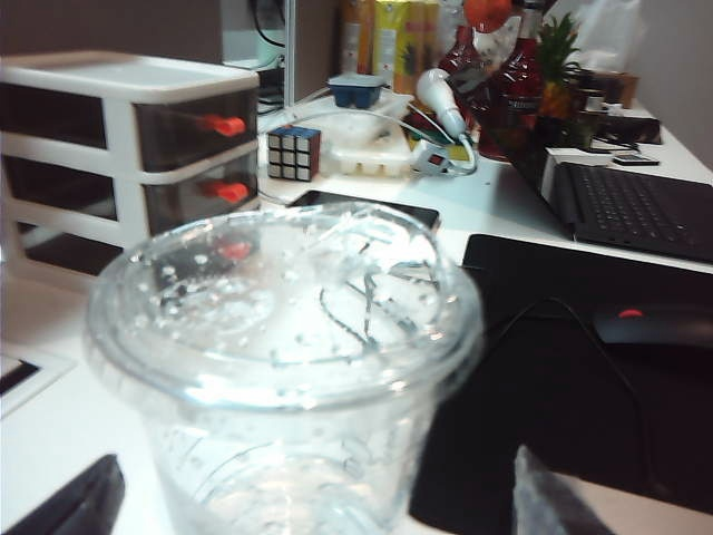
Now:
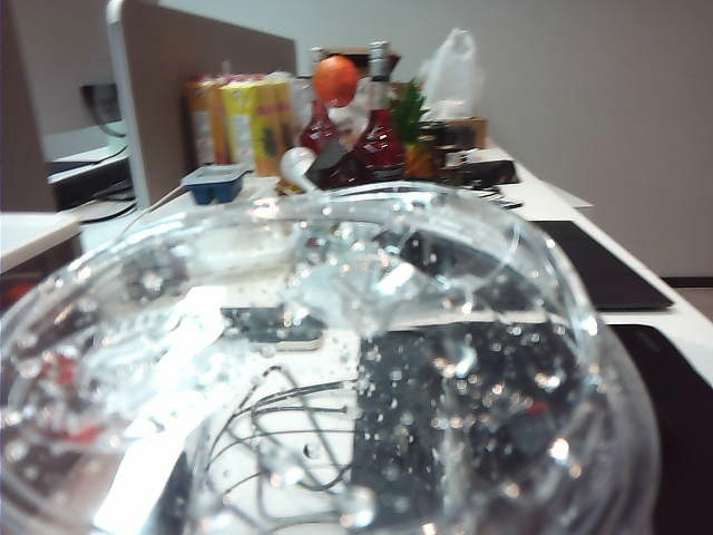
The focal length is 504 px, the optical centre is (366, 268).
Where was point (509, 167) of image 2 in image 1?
[653, 127]
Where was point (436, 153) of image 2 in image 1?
[577, 95]
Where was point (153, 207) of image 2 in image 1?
[299, 103]
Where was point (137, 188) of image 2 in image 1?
[286, 87]
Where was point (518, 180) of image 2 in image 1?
[660, 141]
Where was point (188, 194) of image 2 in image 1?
[331, 97]
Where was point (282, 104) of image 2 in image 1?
[429, 24]
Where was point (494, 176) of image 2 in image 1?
[634, 133]
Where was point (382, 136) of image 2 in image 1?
[524, 66]
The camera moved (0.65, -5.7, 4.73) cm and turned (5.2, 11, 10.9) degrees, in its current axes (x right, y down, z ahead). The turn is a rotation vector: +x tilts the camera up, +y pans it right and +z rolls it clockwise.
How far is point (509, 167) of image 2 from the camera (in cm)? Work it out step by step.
Same point in image 1: (653, 127)
Lens distortion: small
With the camera's turn undone = (653, 127) rotated by (-5.2, -11, -10.9) degrees = (508, 146)
Parallax in y = 146 − 167 = -21 px
Pixels from centre = 146 − 268 = -122 px
Depth = (focal length × move down − pixels from centre × move ahead) ÷ parallax = (504 × (-5.7) − (-122) × 4.73) ÷ (-21) = (-2872.8 − (-577.06)) ÷ (-21) = -2295.74 ÷ (-21) = 109.3 cm
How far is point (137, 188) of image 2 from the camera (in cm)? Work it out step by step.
Same point in image 1: (286, 87)
Lens distortion: small
With the camera's turn undone = (286, 87) rotated by (-5.2, -11, -10.9) degrees = (156, 156)
Parallax in y = 156 − 188 = -32 px
Pixels from centre = 156 − 268 = -112 px
Depth = (focal length × move down − pixels from centre × move ahead) ÷ parallax = (504 × (-5.7) − (-112) × 4.73) ÷ (-32) = (-2872.8 − (-529.76)) ÷ (-32) = -2343.04 ÷ (-32) = 73.2 cm
